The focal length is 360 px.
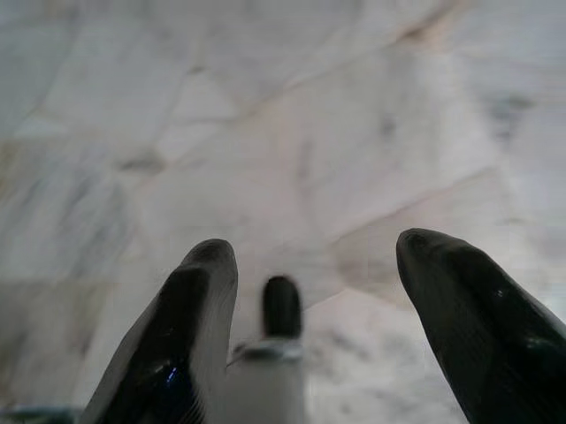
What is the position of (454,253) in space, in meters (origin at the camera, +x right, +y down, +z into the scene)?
(0.037, 0.009, 0.077)

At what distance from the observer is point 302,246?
24.72 inches

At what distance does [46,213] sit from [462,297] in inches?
34.73

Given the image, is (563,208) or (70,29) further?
(70,29)

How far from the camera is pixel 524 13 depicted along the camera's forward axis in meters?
0.77

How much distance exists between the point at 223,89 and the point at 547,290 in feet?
2.31

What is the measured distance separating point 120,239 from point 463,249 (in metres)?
0.73

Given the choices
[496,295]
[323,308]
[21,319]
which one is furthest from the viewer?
[21,319]

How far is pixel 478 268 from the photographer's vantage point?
7.0 cm

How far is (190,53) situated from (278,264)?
0.52 metres

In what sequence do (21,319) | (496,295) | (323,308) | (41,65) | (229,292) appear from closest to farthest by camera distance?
(496,295)
(229,292)
(323,308)
(21,319)
(41,65)

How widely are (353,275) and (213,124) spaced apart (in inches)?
16.77

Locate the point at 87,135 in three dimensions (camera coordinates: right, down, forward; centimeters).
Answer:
(-43.5, -16.6, 79.1)

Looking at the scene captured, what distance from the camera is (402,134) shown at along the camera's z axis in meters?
0.67

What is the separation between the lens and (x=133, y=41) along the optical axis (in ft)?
2.69

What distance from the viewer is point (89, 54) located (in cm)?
82.8

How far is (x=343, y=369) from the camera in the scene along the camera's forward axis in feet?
1.86

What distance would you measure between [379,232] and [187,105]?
19.22 inches

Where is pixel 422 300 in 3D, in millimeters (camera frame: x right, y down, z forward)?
(35, 23, 89)

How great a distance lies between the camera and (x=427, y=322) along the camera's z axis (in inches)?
3.44

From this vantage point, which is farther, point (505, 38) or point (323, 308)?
point (505, 38)

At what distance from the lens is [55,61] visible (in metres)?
0.83
